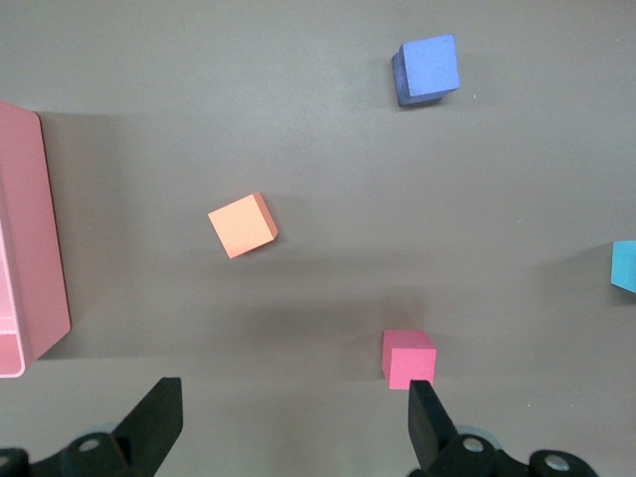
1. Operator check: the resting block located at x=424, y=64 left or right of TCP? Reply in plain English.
The lateral correction needed for the resting block located at x=424, y=64 is to the right.
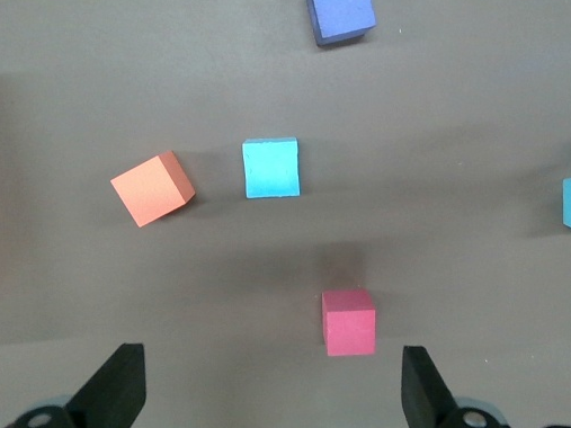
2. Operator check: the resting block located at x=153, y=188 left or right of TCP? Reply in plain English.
The lateral correction needed for the resting block located at x=153, y=188 is to the left.
